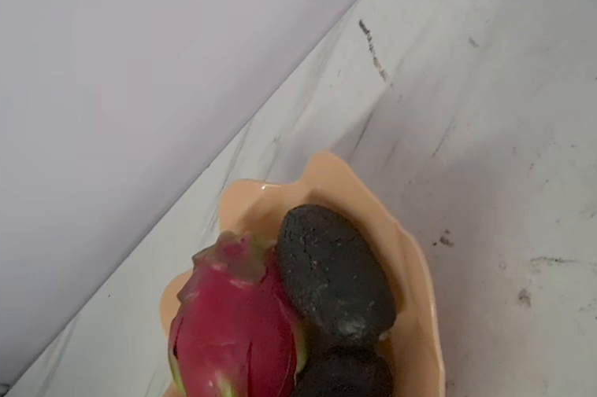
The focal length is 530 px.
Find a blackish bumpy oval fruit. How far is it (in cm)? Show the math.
Location: (337, 288)
Opposite edges: (293, 208), (370, 346)
Span in the image = √((370 − 293)² + (346 − 208)²) = 158 px
Actual span ≈ 8.5 cm
Depth = focal length × actual span / span in the image = 530 × 8.5 / 158 = 28.5 cm
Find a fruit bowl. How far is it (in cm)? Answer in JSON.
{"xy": [253, 203], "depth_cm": 37.7}
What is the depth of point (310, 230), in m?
0.304
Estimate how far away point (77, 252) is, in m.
0.687
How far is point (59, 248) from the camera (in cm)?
66.4
